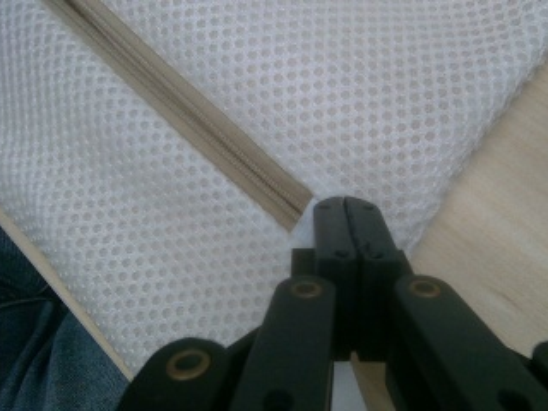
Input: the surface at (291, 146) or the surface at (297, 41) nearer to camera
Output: The surface at (291, 146), I think.
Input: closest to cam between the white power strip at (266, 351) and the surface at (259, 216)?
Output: This image doesn't seem to have a white power strip in it.
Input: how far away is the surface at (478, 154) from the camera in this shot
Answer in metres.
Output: Maybe 0.102 metres.
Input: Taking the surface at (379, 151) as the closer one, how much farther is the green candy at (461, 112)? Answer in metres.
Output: I don't see any green candy in this image.
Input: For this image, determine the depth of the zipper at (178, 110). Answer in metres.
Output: Maybe 0.131 metres.
